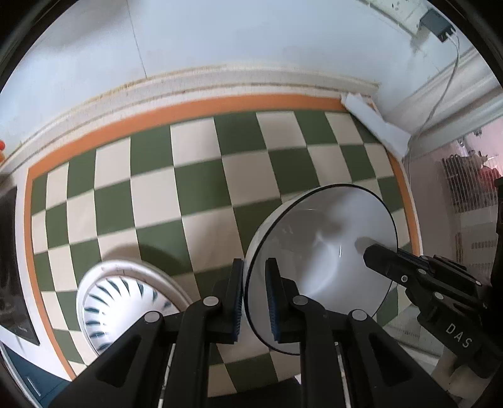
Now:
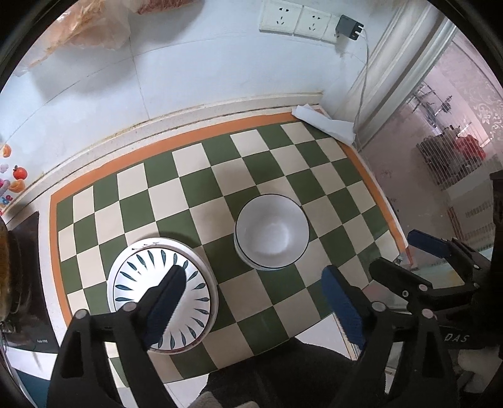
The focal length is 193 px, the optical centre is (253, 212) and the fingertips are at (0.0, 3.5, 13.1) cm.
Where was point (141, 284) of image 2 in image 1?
[115, 310]
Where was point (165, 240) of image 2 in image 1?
[142, 266]
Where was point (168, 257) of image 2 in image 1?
[145, 289]
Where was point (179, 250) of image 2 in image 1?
[159, 284]
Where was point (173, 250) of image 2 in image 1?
[150, 285]
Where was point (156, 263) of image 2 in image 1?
[132, 292]
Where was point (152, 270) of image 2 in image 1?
[127, 298]
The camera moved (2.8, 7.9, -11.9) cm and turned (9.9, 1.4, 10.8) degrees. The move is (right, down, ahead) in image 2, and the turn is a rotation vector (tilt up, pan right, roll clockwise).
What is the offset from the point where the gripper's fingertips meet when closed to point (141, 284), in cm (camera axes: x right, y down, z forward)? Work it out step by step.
Match in image 1: (115, 310)
Lens distortion: too large to triangulate
Depth by eye ≈ 28.0 cm
Right of the camera ≈ -19.8 cm
Down from the camera ≈ 12.7 cm
From the fingertips = (right, down, depth) − fingertips = (-19.8, 12.7, 28.0) − (0.0, 3.5, 13.1) = (-19.8, 9.2, 14.9) cm
Is that point where the fingertips would close? no
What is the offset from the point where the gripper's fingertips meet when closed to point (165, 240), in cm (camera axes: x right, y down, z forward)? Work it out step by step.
Match in image 1: (142, 266)
Lens distortion: too large to triangulate
Depth by eye ≈ 29.8 cm
Right of the camera ≈ -14.8 cm
Down from the camera ≈ 4.6 cm
From the fingertips = (right, down, depth) − fingertips = (-14.8, 4.6, 29.8) − (0.0, 3.5, 13.1) = (-14.8, 1.1, 16.7) cm
Is that point where the fingertips would close? no
